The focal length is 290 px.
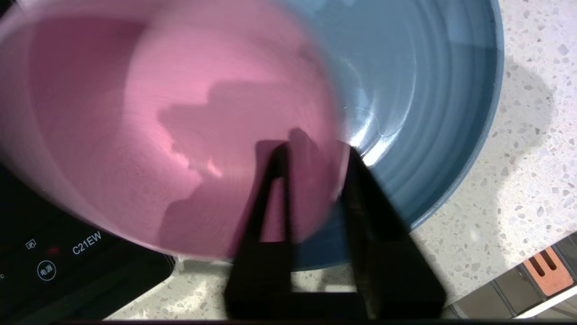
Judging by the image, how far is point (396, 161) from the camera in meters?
0.163

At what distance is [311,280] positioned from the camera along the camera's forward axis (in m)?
0.175

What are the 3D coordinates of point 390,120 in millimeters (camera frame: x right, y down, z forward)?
(58, -25, 165)

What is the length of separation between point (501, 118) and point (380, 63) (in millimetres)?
77

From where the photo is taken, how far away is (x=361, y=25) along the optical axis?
0.165 meters

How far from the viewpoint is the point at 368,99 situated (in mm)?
167

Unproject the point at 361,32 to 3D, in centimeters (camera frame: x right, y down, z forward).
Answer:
(4.2, -7.5, 16.5)

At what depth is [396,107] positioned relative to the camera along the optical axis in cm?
16.5

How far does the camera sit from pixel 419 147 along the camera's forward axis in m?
0.160

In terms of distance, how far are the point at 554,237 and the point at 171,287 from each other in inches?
8.88

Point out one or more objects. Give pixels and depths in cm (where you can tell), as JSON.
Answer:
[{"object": "pink bowl", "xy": [135, 112]}, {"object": "black cooktop", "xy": [67, 261]}, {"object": "light blue plate", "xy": [428, 90], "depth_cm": 15.9}]

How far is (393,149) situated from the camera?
0.164 m

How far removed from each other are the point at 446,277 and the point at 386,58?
0.130 meters

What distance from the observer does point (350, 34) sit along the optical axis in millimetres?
166

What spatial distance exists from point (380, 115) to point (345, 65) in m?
0.035
